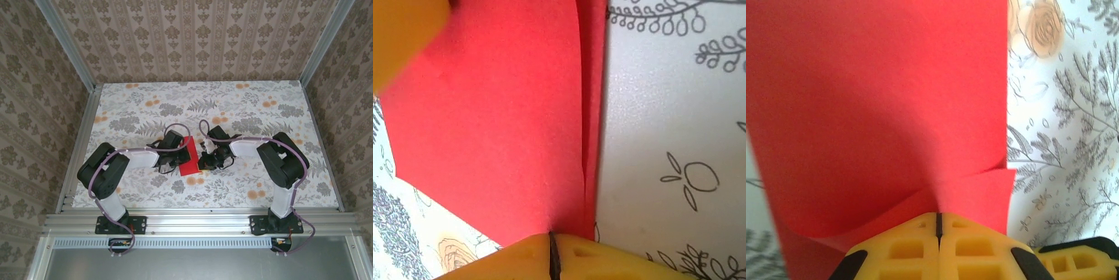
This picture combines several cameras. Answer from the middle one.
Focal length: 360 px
Is the paper located at (495, 97) on the left or right of the gripper as seen in the photo? Reply in plain English.
The paper located at (495, 97) lies to the gripper's left.
remaining fingertip advance to the paper located at (495, 97)? Reply in plain English.
The axial distance from the jaws to the paper located at (495, 97) is 1 cm.
